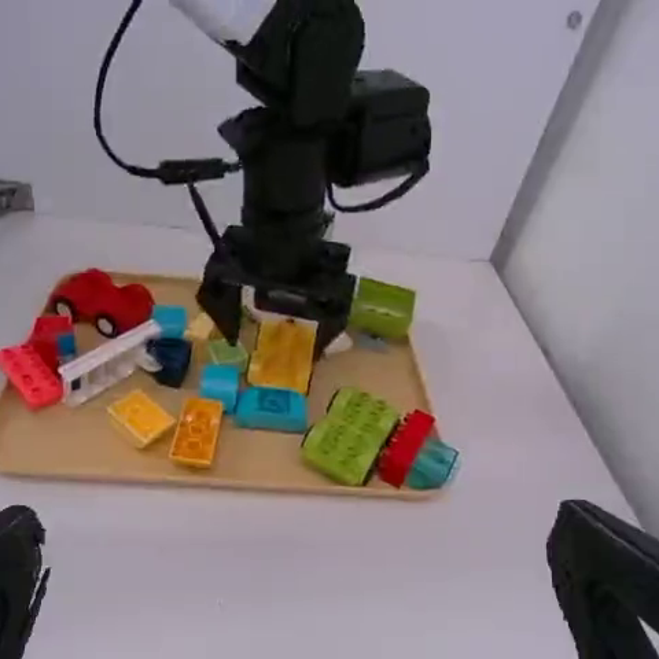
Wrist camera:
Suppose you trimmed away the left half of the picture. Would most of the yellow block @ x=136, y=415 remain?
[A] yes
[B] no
B
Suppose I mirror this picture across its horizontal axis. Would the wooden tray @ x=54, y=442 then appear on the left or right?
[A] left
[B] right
A
